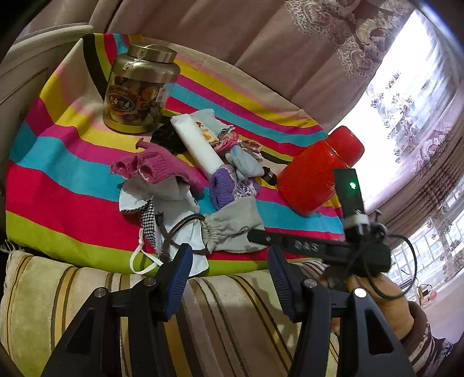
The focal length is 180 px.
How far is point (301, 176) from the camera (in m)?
0.376
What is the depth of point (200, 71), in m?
0.490
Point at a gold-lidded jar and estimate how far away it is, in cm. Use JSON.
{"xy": [139, 90], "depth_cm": 23.2}
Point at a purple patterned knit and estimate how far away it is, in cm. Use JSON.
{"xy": [226, 186], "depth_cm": 28.1}
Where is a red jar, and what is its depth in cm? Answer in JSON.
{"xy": [313, 174], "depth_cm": 35.6}
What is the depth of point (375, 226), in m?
0.127
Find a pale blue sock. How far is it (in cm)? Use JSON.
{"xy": [244, 162], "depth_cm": 30.7}
